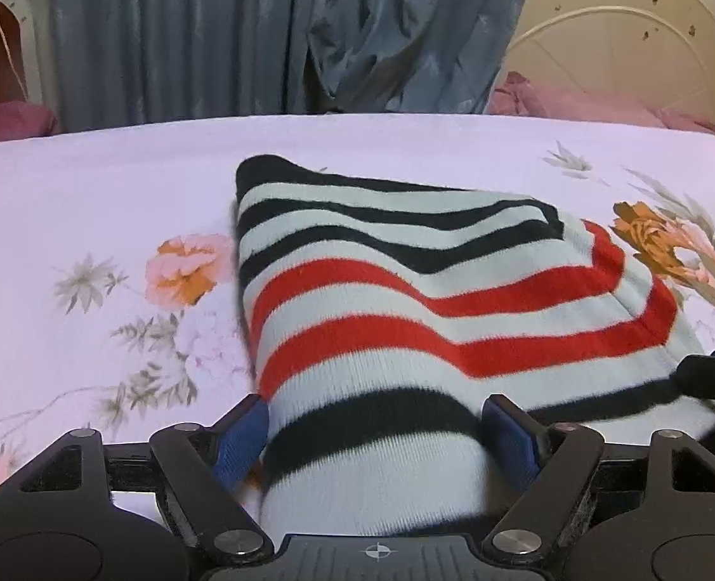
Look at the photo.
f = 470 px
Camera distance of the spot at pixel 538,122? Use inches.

Roughly 19.0 in.

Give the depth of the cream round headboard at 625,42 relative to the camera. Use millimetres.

Roughly 1426 mm.

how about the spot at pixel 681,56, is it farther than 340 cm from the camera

No.

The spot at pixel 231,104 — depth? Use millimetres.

Roughly 1345 mm.

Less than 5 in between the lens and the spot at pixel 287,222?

No.

